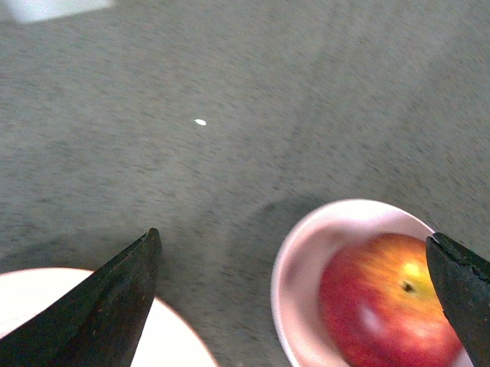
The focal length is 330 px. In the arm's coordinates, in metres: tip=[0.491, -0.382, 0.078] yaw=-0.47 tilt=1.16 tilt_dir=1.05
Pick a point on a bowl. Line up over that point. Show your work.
Bowl: pixel (342, 222)
Spot straight below the gripper: (243, 330)
Offset right in the picture ≈ 0.062 m
Offset up in the picture ≈ 0.065 m
Picture right, in the arm's axes = (cos(yaw), sin(yaw)) = (cos(-0.47), sin(-0.47)) = (0.892, -0.453)
Picture up, in the arm's axes = (-sin(yaw), cos(yaw)) = (0.453, 0.892)
Move = offset right · picture right + offset up · picture up = 0.062 · (0.892, -0.453) + 0.065 · (0.453, 0.892) = (0.085, 0.030) m
Goal = tip + move = (0.491, -0.382) + (0.085, 0.030) = (0.576, -0.352) m
Length of the move = √(0.085² + 0.030²) = 0.090 m
Lined up already (within 0.02 m)? 0.090 ≥ 0.02, so no
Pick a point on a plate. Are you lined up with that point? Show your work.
Plate: pixel (170, 342)
Spot straight below the gripper: (243, 330)
Offset right in the picture ≈ -0.043 m
Offset up in the picture ≈ -0.011 m
Picture right, in the arm's axes = (cos(yaw), sin(yaw)) = (cos(-0.47), sin(-0.47)) = (0.892, -0.453)
Picture up, in the arm's axes = (-sin(yaw), cos(yaw)) = (0.453, 0.892)
Move = offset right · picture right + offset up · picture up = -0.043 · (0.892, -0.453) + (-0.011) · (0.453, 0.892) = (-0.043, 0.010) m
Goal = tip + move = (0.491, -0.382) + (-0.043, 0.010) = (0.448, -0.372) m
Length of the move = √((-0.043)² + 0.010²) = 0.044 m
Lined up (within 0.02 m)? 0.044 ≥ 0.02, so no
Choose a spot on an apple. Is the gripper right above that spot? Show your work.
Apple: pixel (381, 311)
Spot straight below the gripper: (243, 330)
Offset right in the picture ≈ 0.059 m
Offset up in the picture ≈ -0.002 m
Picture right, in the arm's axes = (cos(yaw), sin(yaw)) = (cos(-0.47), sin(-0.47)) = (0.892, -0.453)
Picture up, in the arm's axes = (-sin(yaw), cos(yaw)) = (0.453, 0.892)
Move = offset right · picture right + offset up · picture up = 0.059 · (0.892, -0.453) + (-0.002) · (0.453, 0.892) = (0.052, -0.029) m
Goal = tip + move = (0.491, -0.382) + (0.052, -0.029) = (0.543, -0.411) m
Length of the move = √(0.052² + (-0.029)²) = 0.060 m
Lined up (within 0.02 m)? 0.060 ≥ 0.02, so no
